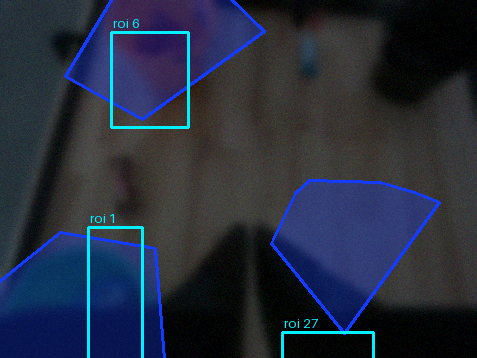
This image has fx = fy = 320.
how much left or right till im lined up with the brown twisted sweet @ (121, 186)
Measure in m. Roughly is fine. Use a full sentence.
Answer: In the left-right direction, the brown twisted sweet @ (121, 186) is displaced from the claw by 0.17 m left.
